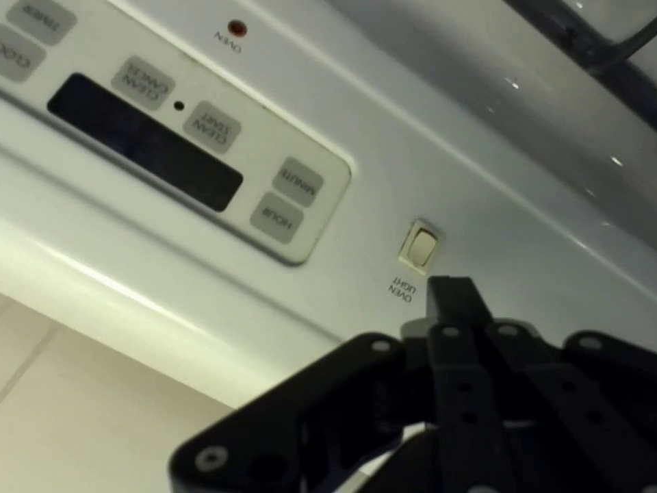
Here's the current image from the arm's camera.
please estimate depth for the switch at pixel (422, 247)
approx. 22.1 cm
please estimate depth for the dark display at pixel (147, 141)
approx. 19.6 cm
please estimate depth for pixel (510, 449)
approx. 7.8 cm
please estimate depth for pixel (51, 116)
approx. 18.8 cm
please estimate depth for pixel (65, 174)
approx. 18.4 cm
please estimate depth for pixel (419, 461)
approx. 8.6 cm
